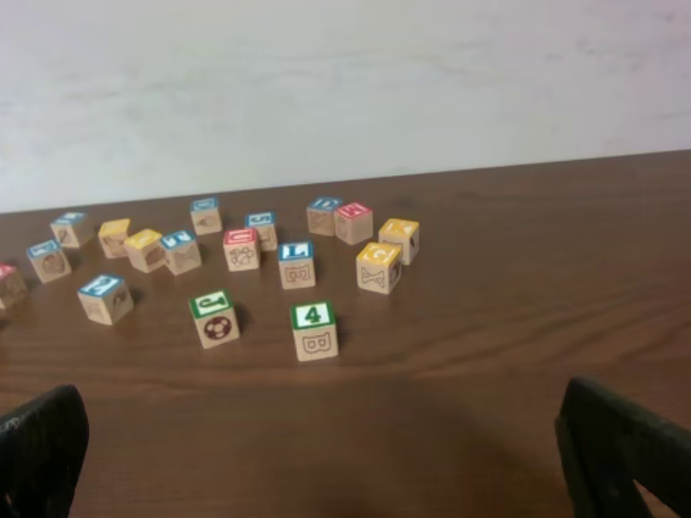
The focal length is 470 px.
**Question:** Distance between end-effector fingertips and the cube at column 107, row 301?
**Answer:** roughly 0.343 m

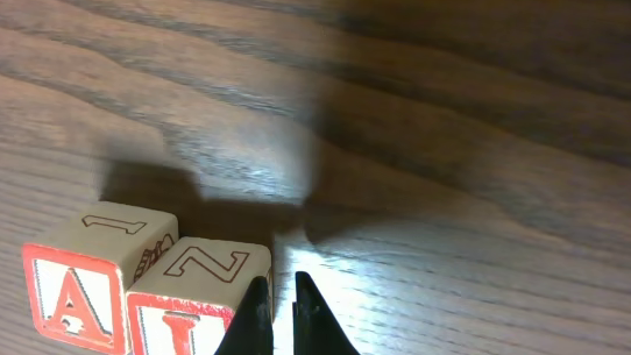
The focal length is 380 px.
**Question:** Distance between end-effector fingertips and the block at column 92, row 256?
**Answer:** roughly 0.046 m

